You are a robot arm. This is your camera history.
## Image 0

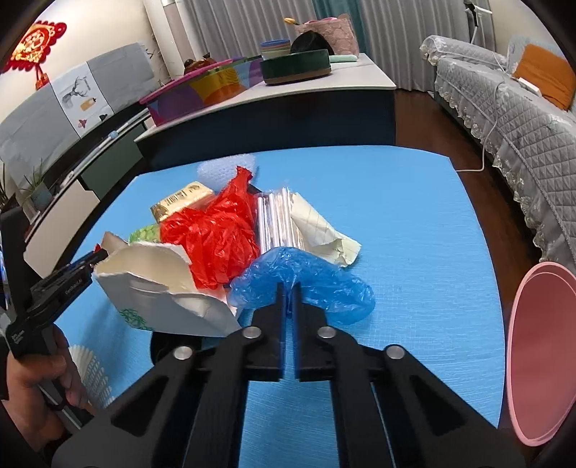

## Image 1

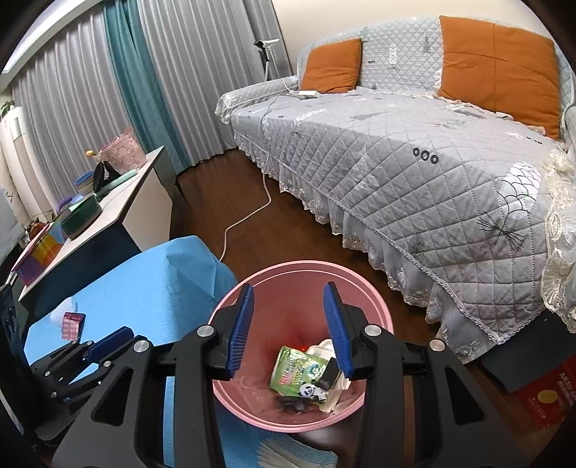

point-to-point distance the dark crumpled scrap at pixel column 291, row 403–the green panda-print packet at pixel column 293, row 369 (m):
0.072
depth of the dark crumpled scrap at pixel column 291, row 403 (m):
0.329
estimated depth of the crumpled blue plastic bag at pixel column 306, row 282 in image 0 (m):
0.124
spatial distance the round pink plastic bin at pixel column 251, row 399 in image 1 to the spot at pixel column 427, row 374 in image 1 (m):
0.296
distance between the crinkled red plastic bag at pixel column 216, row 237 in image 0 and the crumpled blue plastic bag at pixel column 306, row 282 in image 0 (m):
0.083
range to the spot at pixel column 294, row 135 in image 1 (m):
0.637
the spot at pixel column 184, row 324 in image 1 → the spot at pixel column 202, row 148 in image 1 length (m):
2.119
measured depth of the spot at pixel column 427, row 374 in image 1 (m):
0.056
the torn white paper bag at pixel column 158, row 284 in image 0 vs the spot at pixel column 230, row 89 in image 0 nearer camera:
torn white paper bag at pixel column 158, row 284 in image 0
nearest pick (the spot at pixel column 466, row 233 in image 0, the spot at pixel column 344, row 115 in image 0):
spot at pixel column 466, row 233 in image 0
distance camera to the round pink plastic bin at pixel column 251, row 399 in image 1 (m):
0.258
